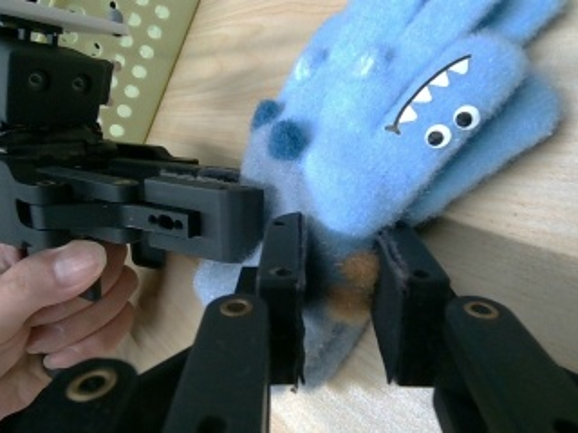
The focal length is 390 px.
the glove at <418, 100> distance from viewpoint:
97 mm
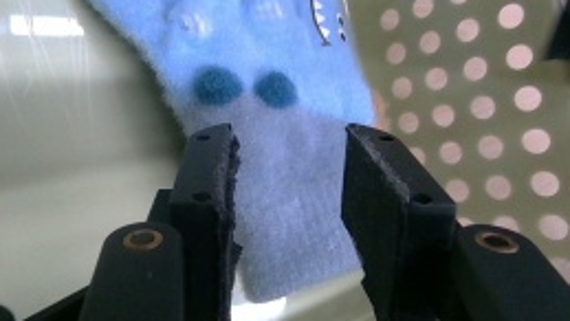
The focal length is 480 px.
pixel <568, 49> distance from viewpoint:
140 mm
